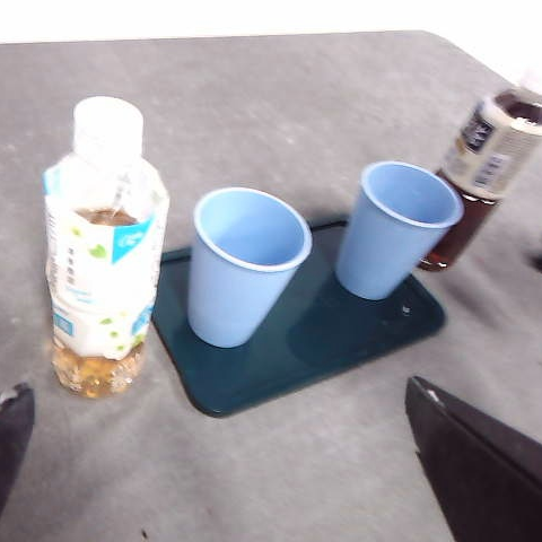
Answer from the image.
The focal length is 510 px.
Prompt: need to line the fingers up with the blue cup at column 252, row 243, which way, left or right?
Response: right

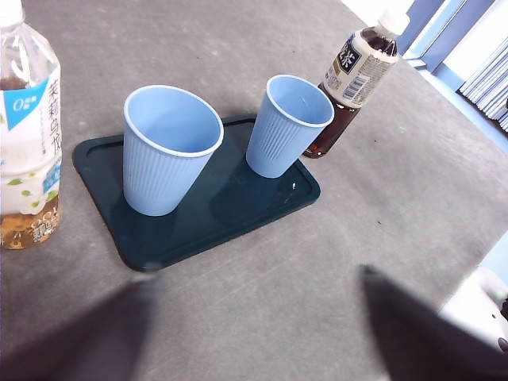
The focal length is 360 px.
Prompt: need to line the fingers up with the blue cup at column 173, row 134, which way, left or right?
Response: left

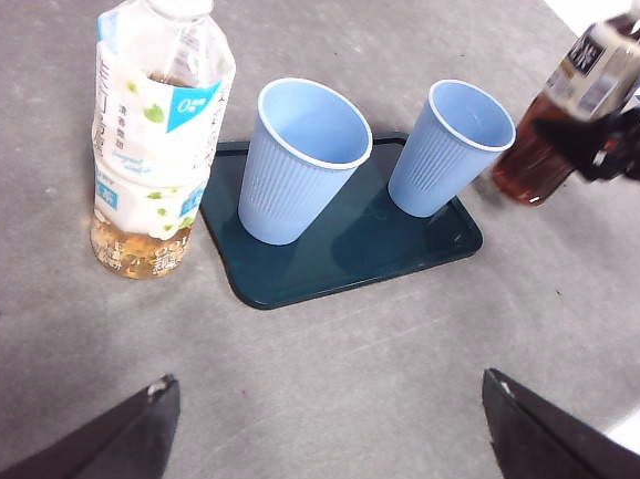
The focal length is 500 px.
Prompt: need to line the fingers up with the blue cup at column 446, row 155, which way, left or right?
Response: right

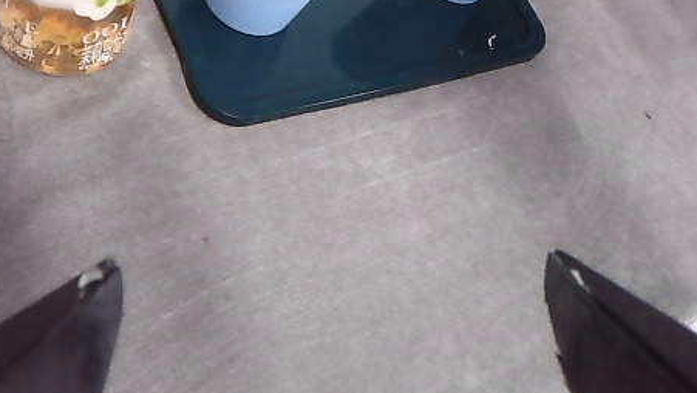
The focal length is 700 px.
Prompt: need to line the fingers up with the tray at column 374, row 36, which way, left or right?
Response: right

